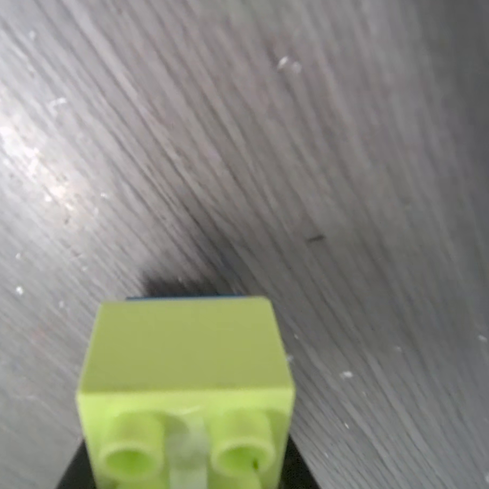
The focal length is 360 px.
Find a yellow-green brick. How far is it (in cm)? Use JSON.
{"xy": [186, 390], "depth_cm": 5.8}
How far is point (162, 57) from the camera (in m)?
0.07
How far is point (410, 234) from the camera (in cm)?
9.4
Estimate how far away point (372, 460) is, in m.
0.14
